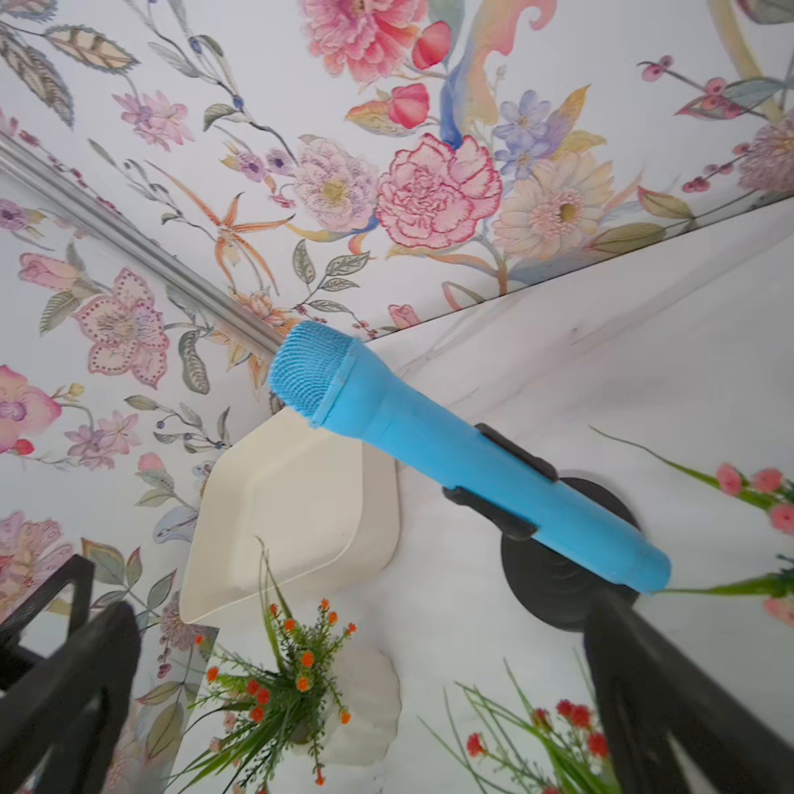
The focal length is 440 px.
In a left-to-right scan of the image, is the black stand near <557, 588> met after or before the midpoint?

After

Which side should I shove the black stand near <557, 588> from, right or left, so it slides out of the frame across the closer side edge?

Left

